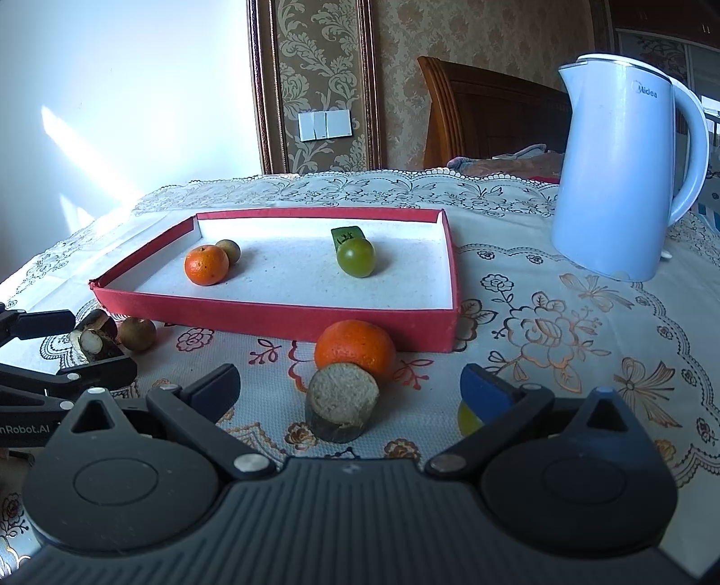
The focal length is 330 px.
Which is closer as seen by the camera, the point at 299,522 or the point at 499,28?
the point at 299,522

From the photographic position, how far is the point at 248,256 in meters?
0.35

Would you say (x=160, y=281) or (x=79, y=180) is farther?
(x=79, y=180)

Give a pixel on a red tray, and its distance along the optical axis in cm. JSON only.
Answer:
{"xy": [270, 315], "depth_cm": 21.1}

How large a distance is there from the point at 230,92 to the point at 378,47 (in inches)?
20.68

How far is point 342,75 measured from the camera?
89.6 centimetres

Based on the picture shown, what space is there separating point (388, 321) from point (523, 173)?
1073 millimetres

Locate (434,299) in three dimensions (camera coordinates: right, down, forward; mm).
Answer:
(65, 11, 255)

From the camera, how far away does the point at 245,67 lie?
2.528 feet

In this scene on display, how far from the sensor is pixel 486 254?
31.5 cm

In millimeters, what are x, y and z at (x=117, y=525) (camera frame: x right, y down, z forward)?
(-36, 37, 32)

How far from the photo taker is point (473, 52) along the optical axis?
1.12 metres

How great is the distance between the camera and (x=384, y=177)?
1.939 feet

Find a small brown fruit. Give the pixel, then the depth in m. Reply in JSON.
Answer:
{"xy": [228, 250], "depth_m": 0.317}

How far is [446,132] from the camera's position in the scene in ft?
3.52

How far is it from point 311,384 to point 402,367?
0.07 meters

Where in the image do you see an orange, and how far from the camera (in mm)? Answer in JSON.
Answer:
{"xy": [356, 349], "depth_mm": 165}

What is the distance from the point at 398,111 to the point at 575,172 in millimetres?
957

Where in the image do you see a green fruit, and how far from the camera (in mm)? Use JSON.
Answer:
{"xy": [356, 257], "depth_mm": 273}

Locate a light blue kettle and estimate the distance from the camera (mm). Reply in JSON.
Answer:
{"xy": [626, 167], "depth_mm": 225}

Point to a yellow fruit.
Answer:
[468,419]

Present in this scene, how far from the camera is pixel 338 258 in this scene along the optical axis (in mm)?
282

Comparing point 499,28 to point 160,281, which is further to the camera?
point 499,28
